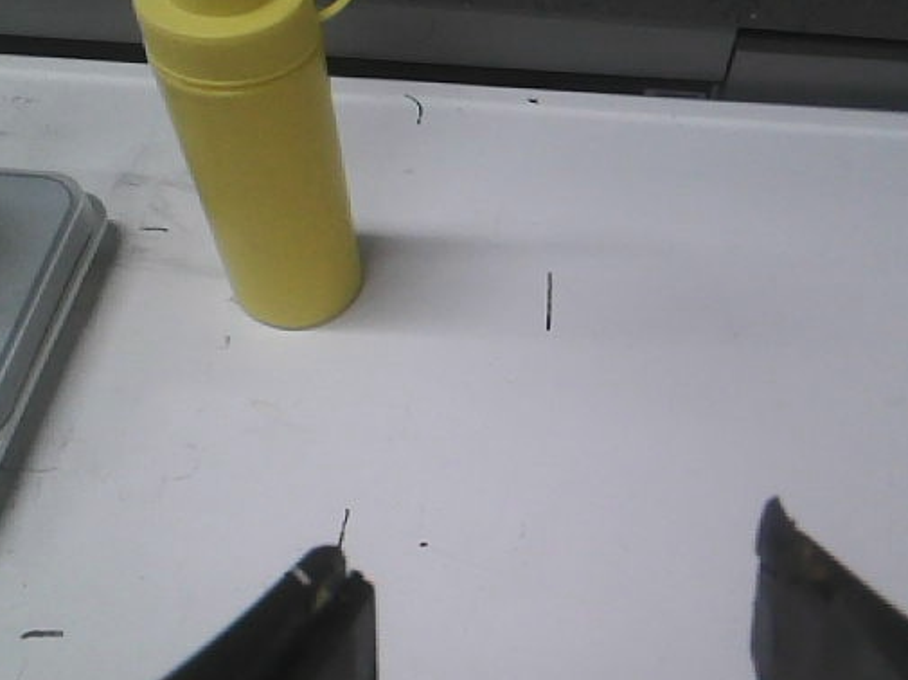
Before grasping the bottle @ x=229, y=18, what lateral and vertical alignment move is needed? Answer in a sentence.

To center the bottle on the tool axis, the gripper moves 0.110m left and 0.074m up.

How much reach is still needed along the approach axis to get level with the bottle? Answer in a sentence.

Ignoring sideways offset, the bottle is ahead of the fingertips along the gripper's pointing direction by 0.225m.

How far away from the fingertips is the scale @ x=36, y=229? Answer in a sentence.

The scale lies roughly 0.387m from the fingertips.

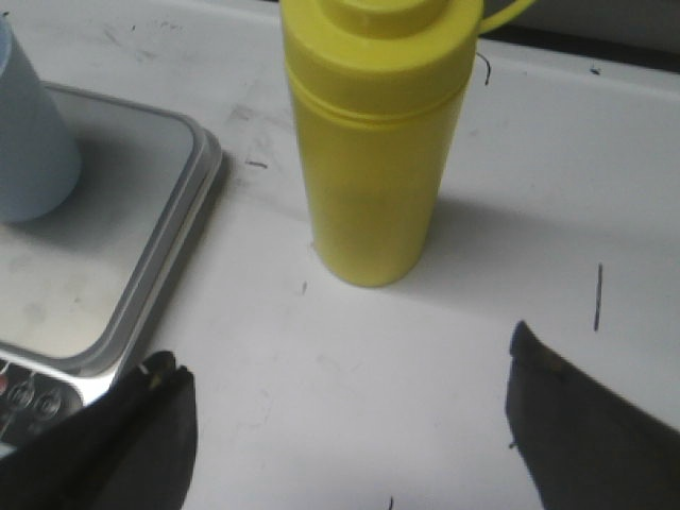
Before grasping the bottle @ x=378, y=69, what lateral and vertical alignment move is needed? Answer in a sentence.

To center the bottle @ x=378, y=69 on the tool axis, the gripper moves 0.008m right and 0.065m up.

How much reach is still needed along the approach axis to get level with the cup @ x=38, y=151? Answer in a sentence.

Ignoring sideways offset, the cup @ x=38, y=151 is ahead of the fingertips along the gripper's pointing direction by 0.142m.

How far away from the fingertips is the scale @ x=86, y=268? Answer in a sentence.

The scale lies roughly 0.193m from the fingertips.

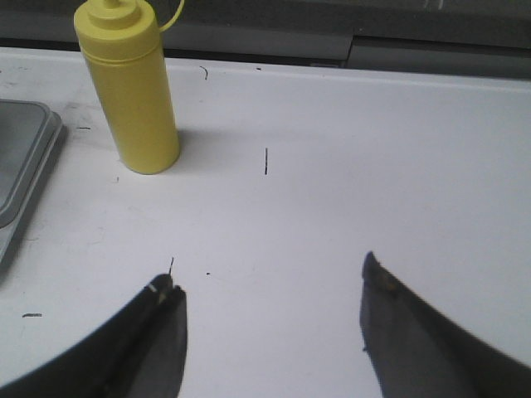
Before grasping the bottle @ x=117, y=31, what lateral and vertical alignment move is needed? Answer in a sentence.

To center the bottle on the tool axis, the gripper moves 0.111m left and 0.074m up.

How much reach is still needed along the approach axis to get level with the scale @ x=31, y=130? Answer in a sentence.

Ignoring sideways offset, the scale is ahead of the fingertips along the gripper's pointing direction by 0.302m.

